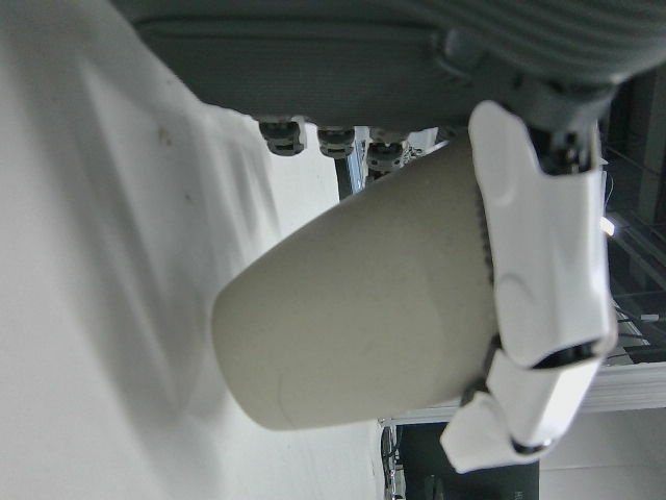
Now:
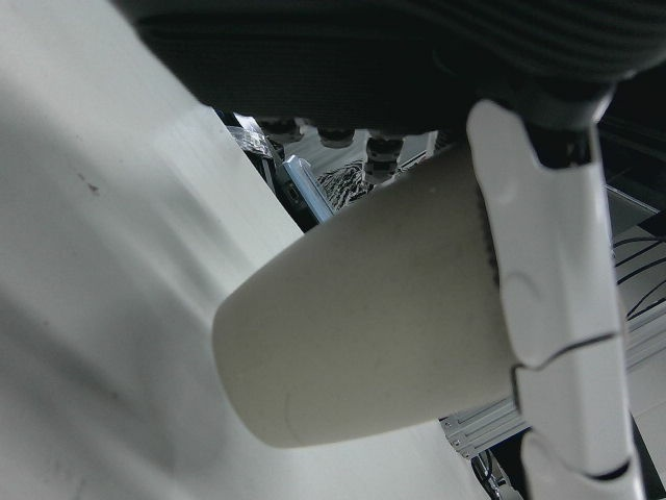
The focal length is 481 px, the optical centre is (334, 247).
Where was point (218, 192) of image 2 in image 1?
hidden
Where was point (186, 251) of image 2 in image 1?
hidden
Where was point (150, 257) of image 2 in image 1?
hidden
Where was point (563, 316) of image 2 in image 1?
moved
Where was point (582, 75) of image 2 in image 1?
on the gripper
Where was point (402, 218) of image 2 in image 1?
moved
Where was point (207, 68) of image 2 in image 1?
on the gripper
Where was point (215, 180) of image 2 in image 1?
hidden
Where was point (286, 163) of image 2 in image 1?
hidden
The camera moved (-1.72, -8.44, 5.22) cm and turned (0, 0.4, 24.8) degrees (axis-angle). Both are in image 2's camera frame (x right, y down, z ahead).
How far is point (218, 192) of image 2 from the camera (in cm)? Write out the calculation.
Same point in image 1: hidden, so can't triangulate
Depth ~ 34.0 cm
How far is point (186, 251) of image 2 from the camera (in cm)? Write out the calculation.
Same point in image 1: hidden, so can't triangulate
Depth ~ 23.8 cm
